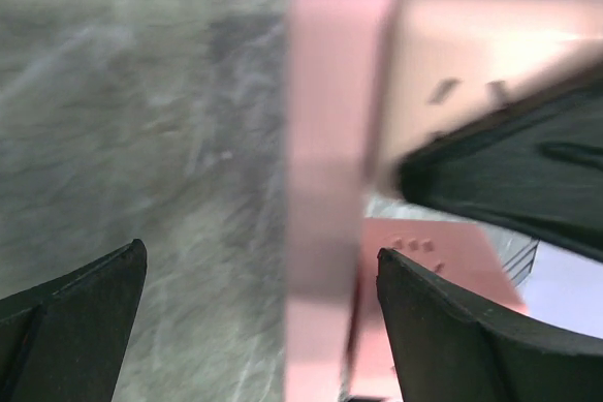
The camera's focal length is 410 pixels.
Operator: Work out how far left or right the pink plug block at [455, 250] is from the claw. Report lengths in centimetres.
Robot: Right by 7.9 cm.
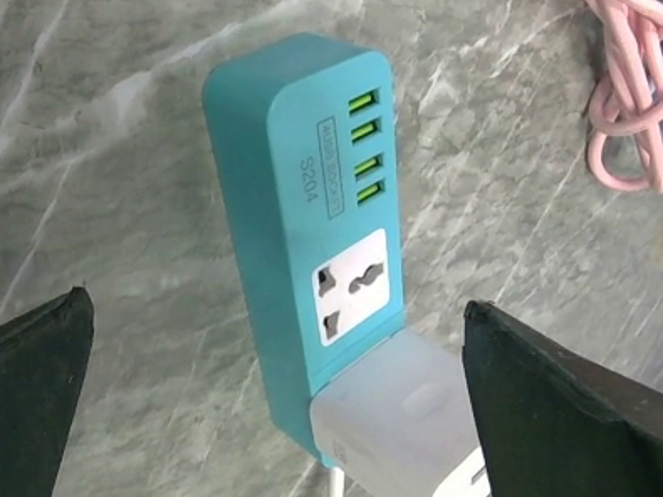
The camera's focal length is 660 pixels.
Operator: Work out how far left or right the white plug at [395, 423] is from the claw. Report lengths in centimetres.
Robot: Right by 3.6 cm.
